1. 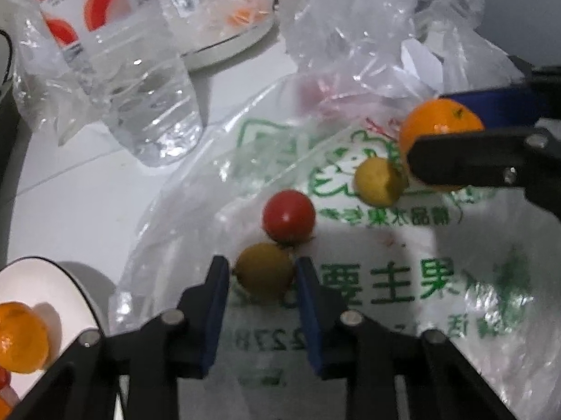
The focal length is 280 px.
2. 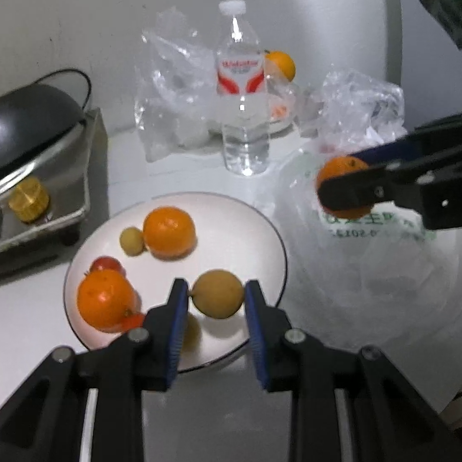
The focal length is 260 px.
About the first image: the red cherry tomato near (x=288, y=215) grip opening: 2.6 centimeters.
